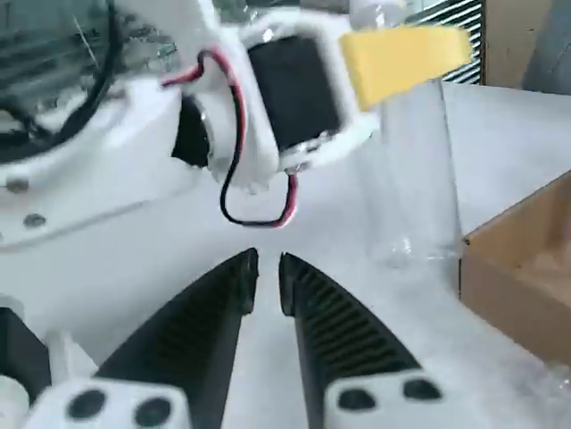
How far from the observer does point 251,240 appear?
384 millimetres

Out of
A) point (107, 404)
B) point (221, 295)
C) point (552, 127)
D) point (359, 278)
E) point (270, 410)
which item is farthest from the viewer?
point (552, 127)

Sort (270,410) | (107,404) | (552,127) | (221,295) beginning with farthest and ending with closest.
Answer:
(552,127)
(270,410)
(221,295)
(107,404)

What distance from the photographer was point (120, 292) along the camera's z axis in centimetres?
36.4

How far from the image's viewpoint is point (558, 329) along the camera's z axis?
0.698ft

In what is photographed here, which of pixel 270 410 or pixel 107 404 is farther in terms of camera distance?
pixel 270 410

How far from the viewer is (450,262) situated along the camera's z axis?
304 mm

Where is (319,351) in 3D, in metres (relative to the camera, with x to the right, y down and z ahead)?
(0.006, 0.032, 0.093)

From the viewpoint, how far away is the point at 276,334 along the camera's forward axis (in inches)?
11.10

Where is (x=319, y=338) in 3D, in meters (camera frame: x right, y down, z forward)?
(0.006, 0.030, 0.097)

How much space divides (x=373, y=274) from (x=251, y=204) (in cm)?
18.4

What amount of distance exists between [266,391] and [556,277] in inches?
8.18

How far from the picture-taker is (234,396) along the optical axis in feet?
0.818

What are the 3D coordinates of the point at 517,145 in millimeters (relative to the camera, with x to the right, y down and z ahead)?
(236, -73, 426)

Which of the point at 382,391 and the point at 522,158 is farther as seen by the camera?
the point at 522,158

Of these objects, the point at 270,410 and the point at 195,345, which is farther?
the point at 270,410

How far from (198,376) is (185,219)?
15.03 inches

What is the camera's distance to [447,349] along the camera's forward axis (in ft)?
0.797

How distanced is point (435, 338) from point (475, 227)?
121 mm

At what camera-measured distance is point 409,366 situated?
0.086m

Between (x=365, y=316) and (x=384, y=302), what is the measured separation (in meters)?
0.190

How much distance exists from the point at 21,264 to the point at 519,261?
49.2 centimetres

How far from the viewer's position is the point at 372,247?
1.109 feet
